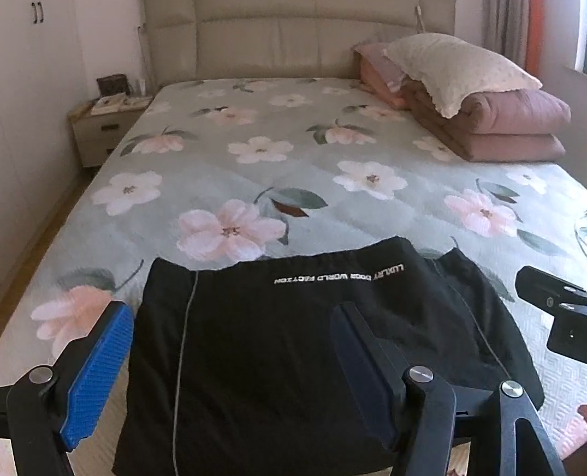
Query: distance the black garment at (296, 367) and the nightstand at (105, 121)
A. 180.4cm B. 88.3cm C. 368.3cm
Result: A. 180.4cm
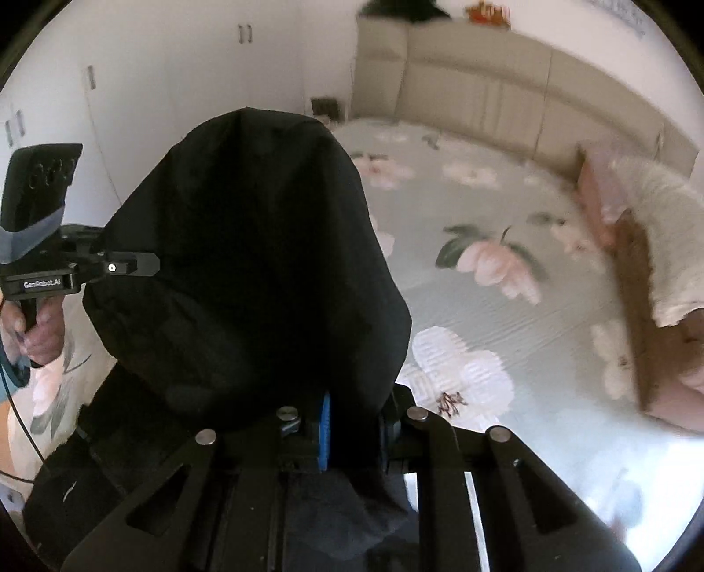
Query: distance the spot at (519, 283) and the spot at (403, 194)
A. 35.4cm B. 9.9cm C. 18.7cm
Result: A. 35.4cm
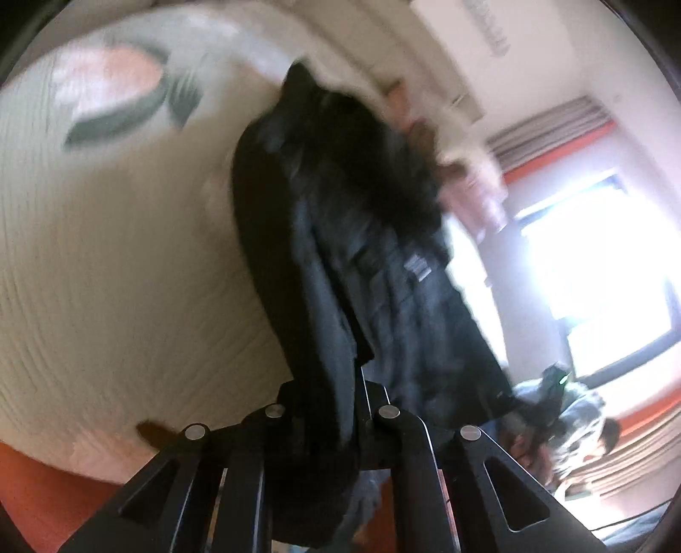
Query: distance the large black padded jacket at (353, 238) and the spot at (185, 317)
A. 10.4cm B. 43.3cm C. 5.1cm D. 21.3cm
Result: D. 21.3cm
